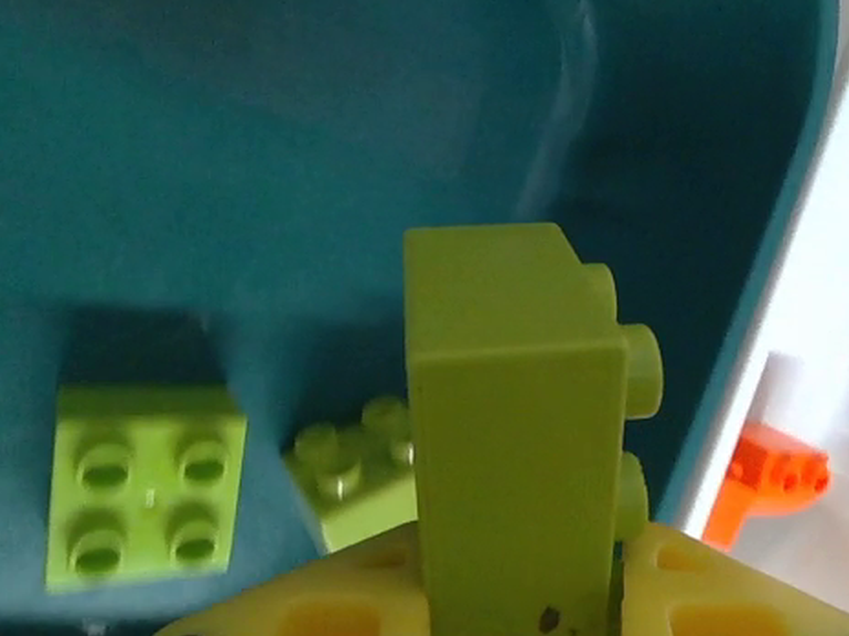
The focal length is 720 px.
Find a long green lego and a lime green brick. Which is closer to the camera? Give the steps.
Long green lego: at (527, 379), depth ≈ 6.0 cm
Lime green brick: at (145, 477), depth ≈ 13.0 cm
Comparison: 6.0 < 13.0
Closer: long green lego
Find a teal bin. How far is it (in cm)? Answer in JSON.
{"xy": [231, 72], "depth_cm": 13.9}
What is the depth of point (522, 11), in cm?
16.7
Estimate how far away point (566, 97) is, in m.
0.177
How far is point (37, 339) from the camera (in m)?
0.132
